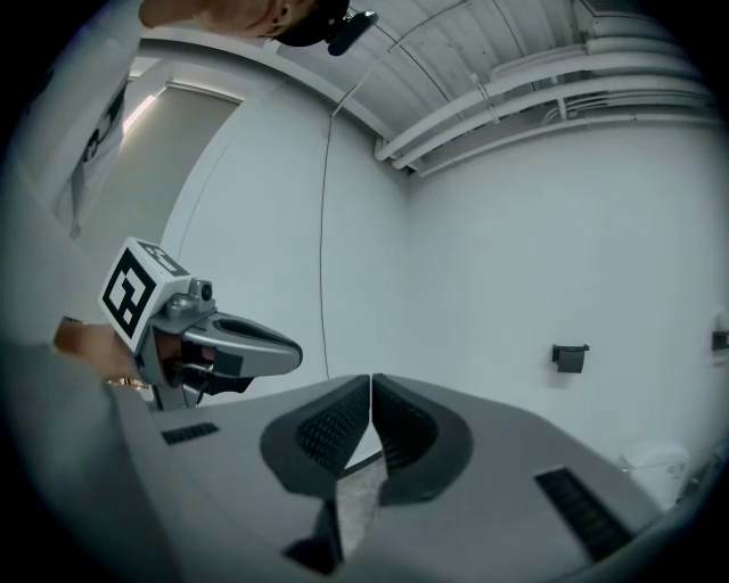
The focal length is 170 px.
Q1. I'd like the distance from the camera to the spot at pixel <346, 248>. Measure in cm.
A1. Around 108cm.

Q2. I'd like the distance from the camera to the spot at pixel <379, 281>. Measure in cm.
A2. Around 125cm.

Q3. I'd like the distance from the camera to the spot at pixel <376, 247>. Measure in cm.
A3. Around 125cm.

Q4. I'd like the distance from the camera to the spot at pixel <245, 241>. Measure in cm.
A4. Around 70cm.

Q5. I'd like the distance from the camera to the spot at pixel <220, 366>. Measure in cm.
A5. Around 11cm.

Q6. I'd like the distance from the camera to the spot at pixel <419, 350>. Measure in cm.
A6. Around 125cm.

